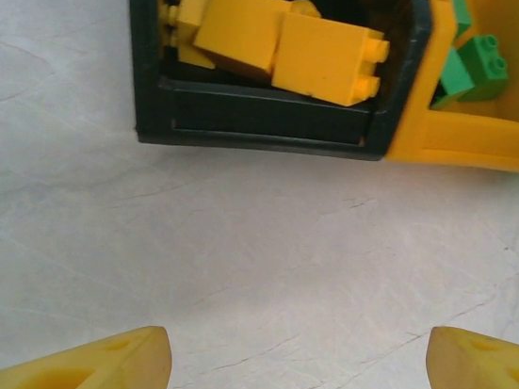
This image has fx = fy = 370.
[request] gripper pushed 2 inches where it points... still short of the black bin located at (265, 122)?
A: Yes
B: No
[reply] A
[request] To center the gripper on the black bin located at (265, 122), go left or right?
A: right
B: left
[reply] B
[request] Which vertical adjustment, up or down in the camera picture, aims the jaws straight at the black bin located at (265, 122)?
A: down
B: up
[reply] B
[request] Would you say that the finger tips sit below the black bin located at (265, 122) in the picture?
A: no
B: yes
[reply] B
